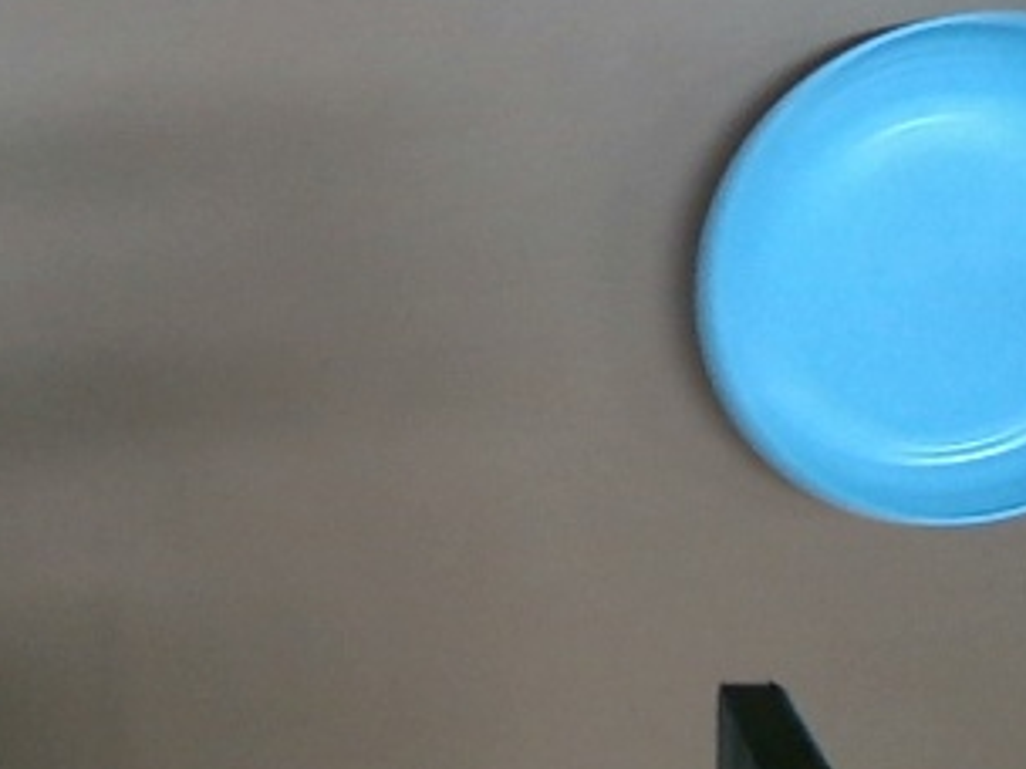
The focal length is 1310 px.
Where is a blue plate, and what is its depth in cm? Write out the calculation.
Pixel: (973, 241)
Opposite edges: (970, 15), (970, 521)
Size in pixels = 521 - 15 = 506 px
Physical size ≈ 19.6 cm
Distance from the camera = focal length × physical size / size in pixels = 1310 × 19.6 / 506 = 50.7 cm
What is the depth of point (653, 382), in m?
0.519
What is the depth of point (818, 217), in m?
0.498
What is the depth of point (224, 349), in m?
0.518
